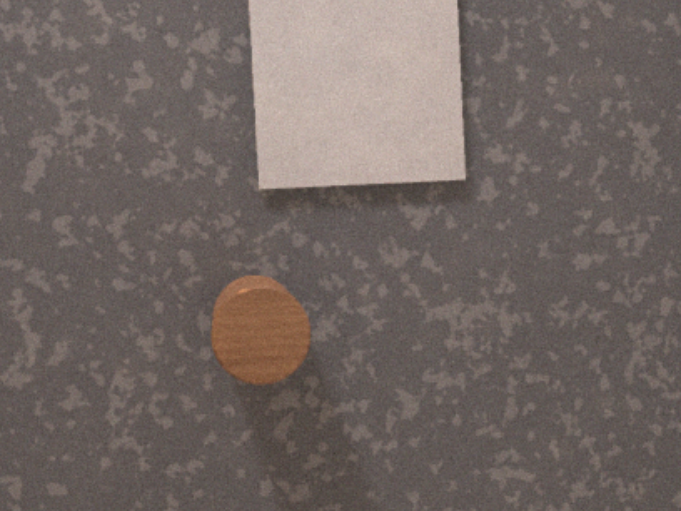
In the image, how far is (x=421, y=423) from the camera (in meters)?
0.42

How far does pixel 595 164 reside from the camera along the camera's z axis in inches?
16.64

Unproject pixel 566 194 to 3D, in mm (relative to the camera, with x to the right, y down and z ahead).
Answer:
(101, -27, 422)

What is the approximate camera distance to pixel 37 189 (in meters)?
0.39

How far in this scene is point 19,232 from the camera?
393mm

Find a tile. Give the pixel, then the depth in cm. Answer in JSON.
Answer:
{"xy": [356, 79], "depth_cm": 40.1}

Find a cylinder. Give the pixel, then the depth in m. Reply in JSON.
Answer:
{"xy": [259, 331], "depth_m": 0.337}

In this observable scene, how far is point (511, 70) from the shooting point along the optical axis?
16.40 inches

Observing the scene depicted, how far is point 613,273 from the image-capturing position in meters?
0.43

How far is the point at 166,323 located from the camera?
40.2cm

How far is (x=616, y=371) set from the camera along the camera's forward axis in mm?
427

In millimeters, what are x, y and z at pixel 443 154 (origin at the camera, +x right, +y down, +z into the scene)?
(44, -44, 407)
